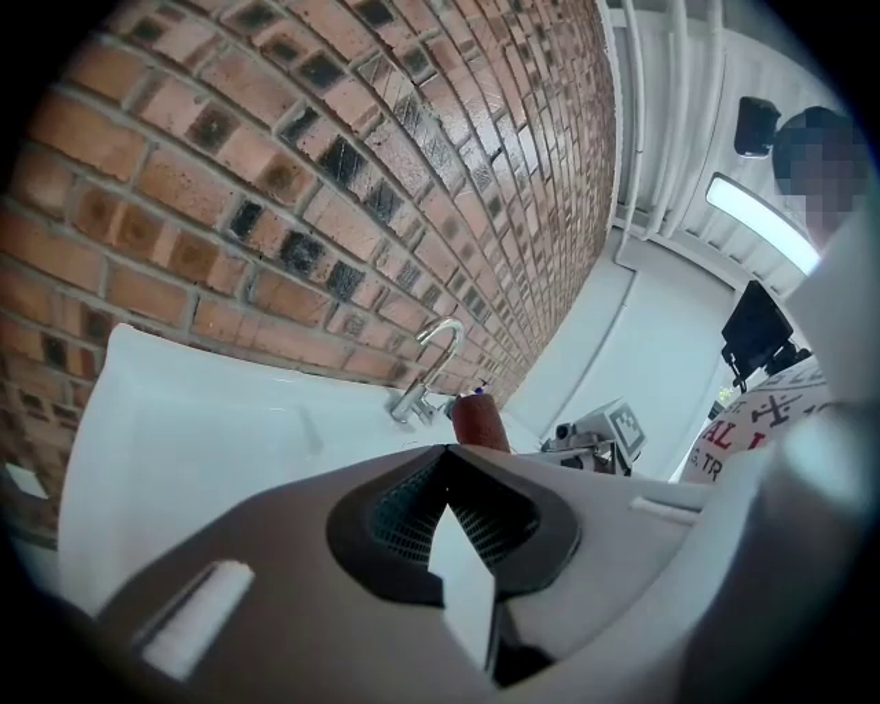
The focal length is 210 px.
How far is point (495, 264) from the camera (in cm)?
51.7
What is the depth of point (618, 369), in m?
1.317
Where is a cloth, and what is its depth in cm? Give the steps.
Pixel: (479, 421)
Endpoints: (456, 433), (501, 419)
Size in pixels = sqrt((501 - 456)**2 + (433 - 419)**2) = 47 px
Actual size ~ 4.7 cm
Depth = focal length * actual size / size in pixels = 210 * 4.7 / 47 = 21.0 cm
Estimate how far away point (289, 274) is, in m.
0.222
